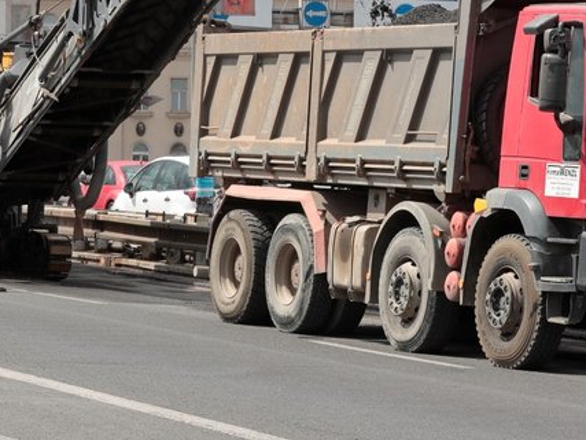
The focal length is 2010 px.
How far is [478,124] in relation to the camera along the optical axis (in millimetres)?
16202

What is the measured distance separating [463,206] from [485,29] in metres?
1.46

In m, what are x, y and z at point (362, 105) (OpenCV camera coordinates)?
(0.61, -1.00, 17.59)

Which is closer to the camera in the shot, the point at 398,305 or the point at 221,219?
the point at 398,305

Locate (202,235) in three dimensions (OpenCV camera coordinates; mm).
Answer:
(-1184, 206, 26341)

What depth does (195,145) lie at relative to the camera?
66.9ft

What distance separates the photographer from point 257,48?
63.9 ft

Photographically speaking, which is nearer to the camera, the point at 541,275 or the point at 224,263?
the point at 541,275

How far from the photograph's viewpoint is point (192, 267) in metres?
27.3

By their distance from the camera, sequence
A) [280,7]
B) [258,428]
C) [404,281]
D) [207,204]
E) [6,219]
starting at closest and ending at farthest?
[258,428], [404,281], [6,219], [207,204], [280,7]

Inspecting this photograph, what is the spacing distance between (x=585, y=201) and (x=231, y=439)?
16.3 feet

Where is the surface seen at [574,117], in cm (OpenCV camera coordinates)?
(207, -75, 1483)

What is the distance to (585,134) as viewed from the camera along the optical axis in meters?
14.8

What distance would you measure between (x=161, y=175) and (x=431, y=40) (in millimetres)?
18302

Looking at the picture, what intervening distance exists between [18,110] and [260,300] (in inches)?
220

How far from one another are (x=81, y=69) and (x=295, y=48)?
4178mm

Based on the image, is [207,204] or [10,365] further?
[207,204]

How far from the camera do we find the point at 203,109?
20.4m

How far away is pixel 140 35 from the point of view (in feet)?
72.3

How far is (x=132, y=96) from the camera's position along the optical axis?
23.1 meters

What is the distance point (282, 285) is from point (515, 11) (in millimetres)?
4021

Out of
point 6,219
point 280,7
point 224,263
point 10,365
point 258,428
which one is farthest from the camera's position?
point 280,7

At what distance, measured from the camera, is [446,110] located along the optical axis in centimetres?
1637
